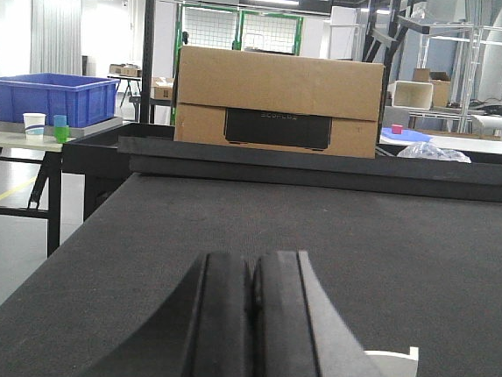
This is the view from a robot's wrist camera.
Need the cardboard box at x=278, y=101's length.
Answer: 0.45 m.
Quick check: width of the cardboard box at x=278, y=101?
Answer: 0.21 m.
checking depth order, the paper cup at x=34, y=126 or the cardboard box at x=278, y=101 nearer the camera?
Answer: The cardboard box.
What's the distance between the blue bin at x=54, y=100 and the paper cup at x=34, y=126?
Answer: 0.12 m.
